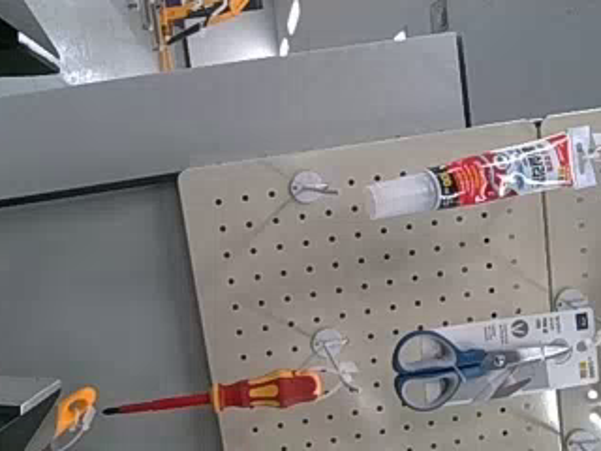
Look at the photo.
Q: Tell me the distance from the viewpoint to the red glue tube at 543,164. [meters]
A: approx. 0.341 m
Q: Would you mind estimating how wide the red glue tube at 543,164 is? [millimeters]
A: approx. 39 mm
